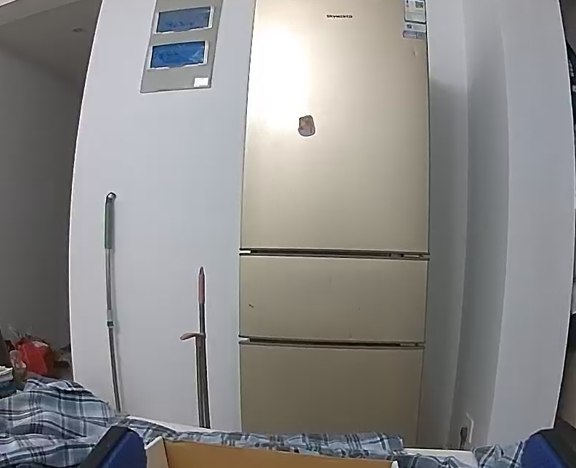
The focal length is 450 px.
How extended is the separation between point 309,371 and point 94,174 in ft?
4.293

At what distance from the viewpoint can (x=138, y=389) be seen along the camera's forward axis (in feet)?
5.876

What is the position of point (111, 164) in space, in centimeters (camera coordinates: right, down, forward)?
(-77.5, -32.2, 184.8)

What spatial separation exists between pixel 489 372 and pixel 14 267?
3.127 metres

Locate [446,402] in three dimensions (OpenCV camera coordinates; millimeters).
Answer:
(644, 677, 1646)

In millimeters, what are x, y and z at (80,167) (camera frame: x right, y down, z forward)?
(-944, -326, 1869)

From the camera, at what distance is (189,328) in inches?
69.51

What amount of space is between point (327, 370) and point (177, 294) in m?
0.821

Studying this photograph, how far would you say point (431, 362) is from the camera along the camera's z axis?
5.453ft

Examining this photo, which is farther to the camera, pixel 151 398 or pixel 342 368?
pixel 151 398

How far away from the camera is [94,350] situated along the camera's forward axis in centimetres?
181.9

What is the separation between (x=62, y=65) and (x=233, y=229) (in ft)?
8.141

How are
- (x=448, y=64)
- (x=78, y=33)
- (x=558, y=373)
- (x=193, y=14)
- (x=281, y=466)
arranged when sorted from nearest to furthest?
(x=281, y=466), (x=558, y=373), (x=448, y=64), (x=193, y=14), (x=78, y=33)

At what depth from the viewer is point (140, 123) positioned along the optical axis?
1.838 meters

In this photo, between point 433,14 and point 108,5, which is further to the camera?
point 108,5

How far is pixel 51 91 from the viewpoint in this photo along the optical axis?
3.215 m

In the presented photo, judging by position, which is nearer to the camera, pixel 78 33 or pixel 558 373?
pixel 558 373

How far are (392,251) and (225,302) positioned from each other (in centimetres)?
80.2

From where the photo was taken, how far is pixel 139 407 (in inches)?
70.38

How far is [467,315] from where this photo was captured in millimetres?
1574

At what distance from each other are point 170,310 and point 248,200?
2.514ft

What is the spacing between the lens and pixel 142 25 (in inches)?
73.46

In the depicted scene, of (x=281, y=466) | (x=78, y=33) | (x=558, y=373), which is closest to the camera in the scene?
(x=281, y=466)
